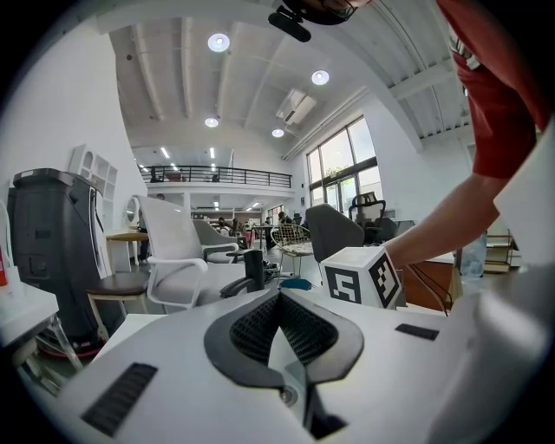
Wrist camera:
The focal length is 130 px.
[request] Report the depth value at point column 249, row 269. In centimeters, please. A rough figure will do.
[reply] 25 centimeters
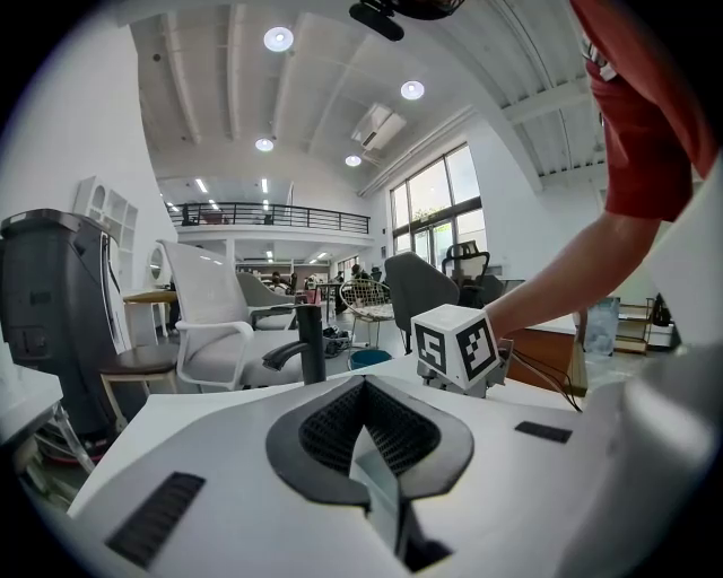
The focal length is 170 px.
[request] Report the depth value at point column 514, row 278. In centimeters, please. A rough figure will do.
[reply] 236 centimeters
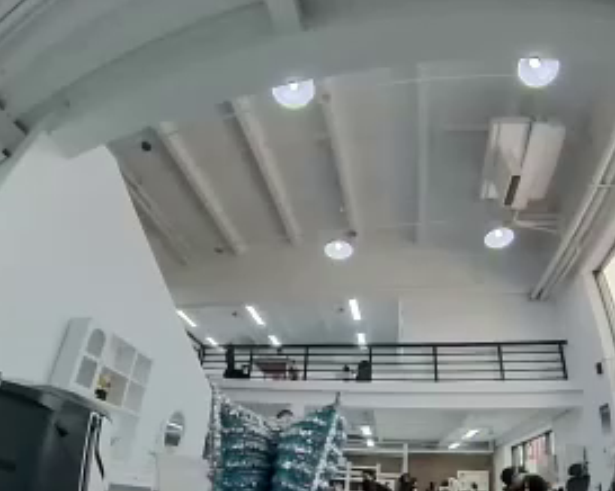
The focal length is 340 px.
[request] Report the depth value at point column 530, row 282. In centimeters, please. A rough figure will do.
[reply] 533 centimeters
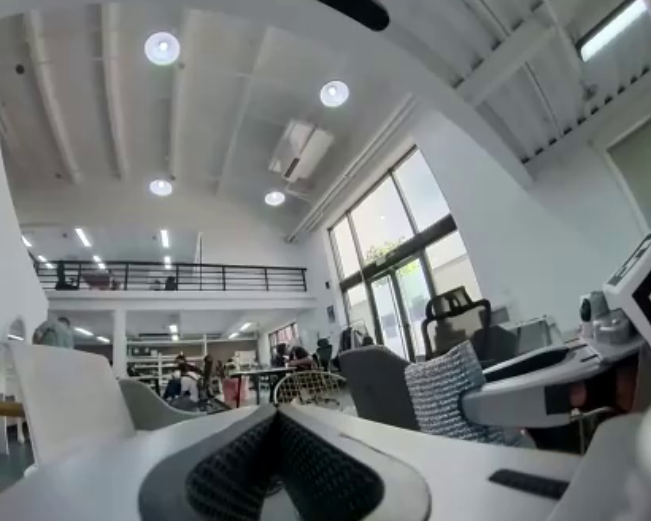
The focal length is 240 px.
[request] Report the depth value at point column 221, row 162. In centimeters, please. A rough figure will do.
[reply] 472 centimeters
